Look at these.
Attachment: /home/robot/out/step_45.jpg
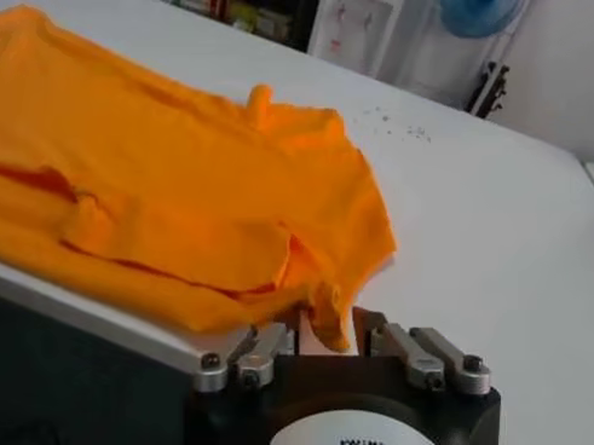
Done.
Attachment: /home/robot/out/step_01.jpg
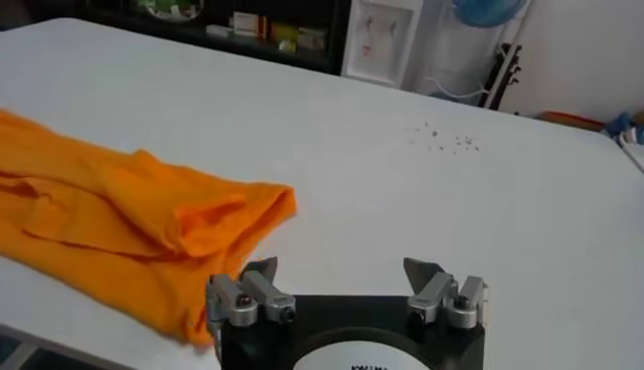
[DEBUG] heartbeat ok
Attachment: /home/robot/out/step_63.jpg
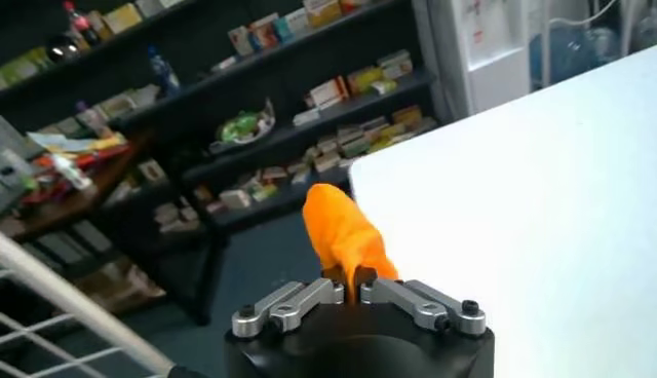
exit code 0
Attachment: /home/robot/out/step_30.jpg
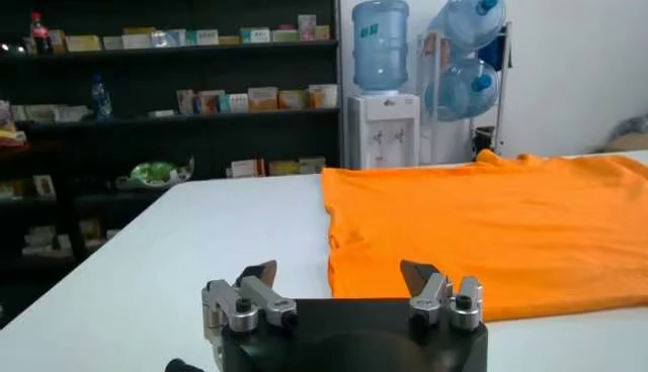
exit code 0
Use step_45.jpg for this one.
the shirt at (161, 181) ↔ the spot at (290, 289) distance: 15.7 cm
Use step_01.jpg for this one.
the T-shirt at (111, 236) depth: 31.0 cm
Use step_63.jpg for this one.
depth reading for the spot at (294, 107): 184.0 cm
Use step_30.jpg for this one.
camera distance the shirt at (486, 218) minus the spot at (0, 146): -88.3 cm
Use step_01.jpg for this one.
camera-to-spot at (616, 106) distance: 176.8 cm
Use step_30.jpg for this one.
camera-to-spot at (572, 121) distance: 206.4 cm
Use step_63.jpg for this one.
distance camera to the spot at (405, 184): 51.3 cm
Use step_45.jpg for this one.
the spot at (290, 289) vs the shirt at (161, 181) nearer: the spot at (290, 289)
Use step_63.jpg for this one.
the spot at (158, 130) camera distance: 185.1 cm
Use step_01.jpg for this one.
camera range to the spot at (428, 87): 185.0 cm
